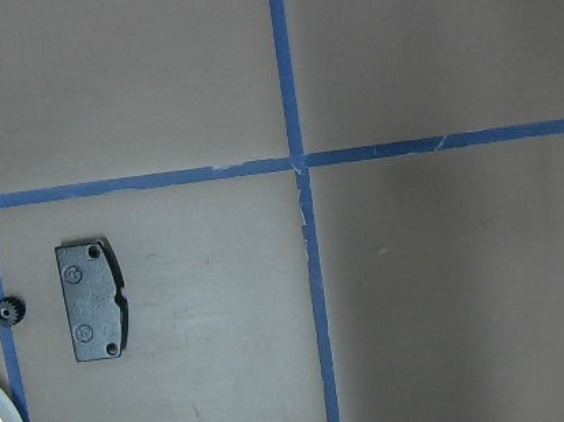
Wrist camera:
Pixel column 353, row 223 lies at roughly 465 mm from the camera.
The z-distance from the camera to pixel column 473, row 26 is 448 mm.
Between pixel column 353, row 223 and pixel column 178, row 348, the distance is 164 mm.
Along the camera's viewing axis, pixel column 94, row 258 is 467 mm out.
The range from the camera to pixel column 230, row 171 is 465 mm.
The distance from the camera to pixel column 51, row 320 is 482 mm.
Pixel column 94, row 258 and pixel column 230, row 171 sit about 118 mm from each other.
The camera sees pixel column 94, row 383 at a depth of 486 mm.
